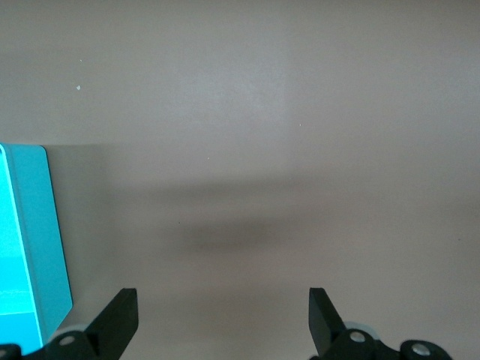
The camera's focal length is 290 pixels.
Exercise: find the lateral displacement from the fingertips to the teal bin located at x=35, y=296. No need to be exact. Left 29 cm.
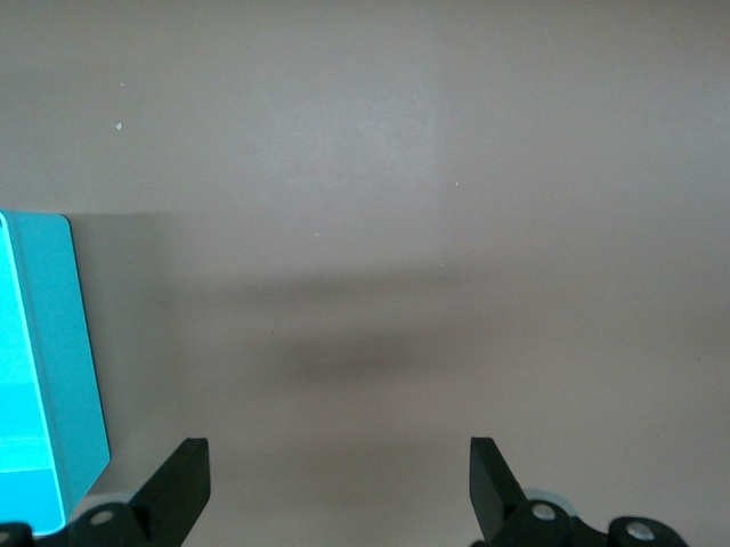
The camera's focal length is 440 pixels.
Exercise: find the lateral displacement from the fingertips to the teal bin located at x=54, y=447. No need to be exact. Left 29 cm.
